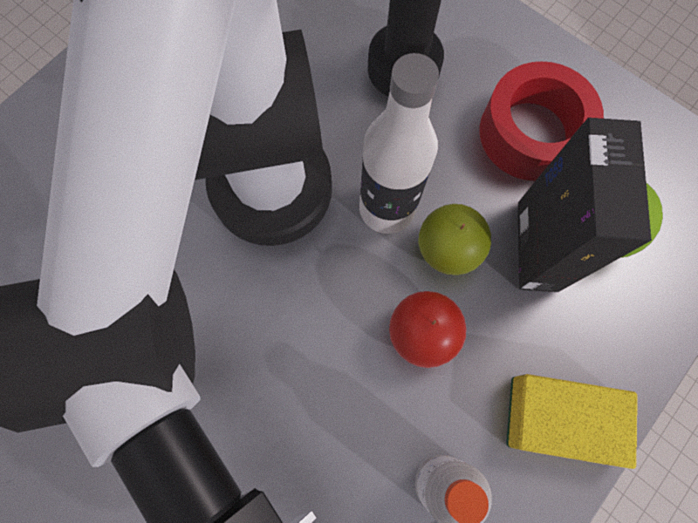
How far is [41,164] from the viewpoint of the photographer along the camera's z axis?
572 millimetres

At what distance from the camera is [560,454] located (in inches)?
17.98

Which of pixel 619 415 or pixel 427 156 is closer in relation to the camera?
pixel 427 156

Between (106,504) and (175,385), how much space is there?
234 millimetres

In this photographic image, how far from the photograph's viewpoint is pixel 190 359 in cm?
38.3

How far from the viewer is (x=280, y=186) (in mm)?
479

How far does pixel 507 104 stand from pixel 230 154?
305 mm

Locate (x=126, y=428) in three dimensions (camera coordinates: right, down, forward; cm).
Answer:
(-13.0, 9.7, 30.8)

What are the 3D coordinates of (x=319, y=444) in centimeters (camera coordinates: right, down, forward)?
(-2.7, 17.2, 49.6)

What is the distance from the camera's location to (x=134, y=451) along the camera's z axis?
31.4cm

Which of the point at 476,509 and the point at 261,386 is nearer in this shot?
the point at 476,509

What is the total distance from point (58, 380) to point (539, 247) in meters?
0.396

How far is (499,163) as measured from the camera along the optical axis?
0.568 metres

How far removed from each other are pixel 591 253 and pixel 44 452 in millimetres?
513

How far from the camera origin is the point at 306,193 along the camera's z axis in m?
0.527

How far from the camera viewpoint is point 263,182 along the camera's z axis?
0.459 meters

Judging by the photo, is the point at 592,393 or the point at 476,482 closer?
the point at 476,482
